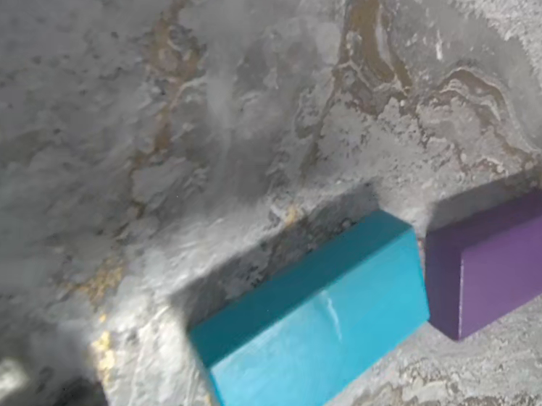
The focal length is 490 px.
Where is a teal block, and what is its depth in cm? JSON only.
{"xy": [297, 338], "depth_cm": 11.1}
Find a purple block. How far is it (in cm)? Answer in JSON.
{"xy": [500, 257], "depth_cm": 15.0}
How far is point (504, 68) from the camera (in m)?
0.16
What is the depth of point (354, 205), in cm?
13.3
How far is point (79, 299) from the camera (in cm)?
9.7
